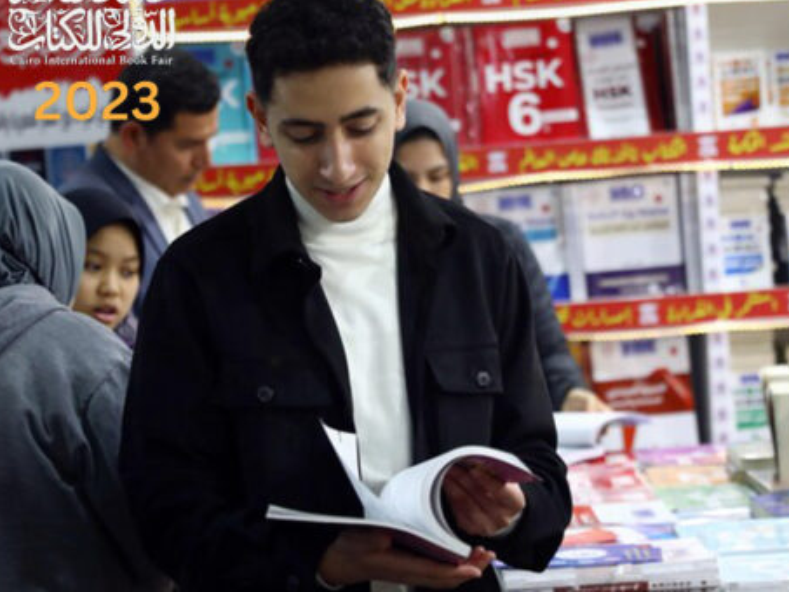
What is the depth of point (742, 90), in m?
4.395
